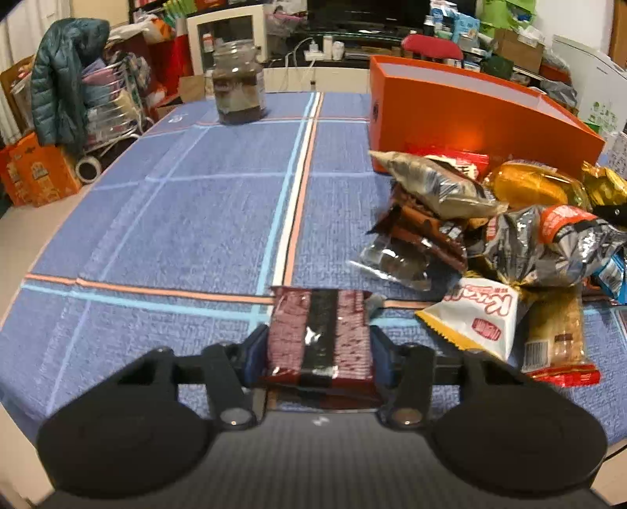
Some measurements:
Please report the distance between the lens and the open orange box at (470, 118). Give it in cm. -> It's 22.7 cm away.
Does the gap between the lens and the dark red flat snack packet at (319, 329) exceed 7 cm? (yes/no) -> Yes
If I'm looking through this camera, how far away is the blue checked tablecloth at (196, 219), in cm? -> Close to 24.4 cm.
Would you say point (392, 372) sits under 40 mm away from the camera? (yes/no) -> No
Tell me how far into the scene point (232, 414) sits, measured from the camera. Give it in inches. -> It's about 2.3 in away.
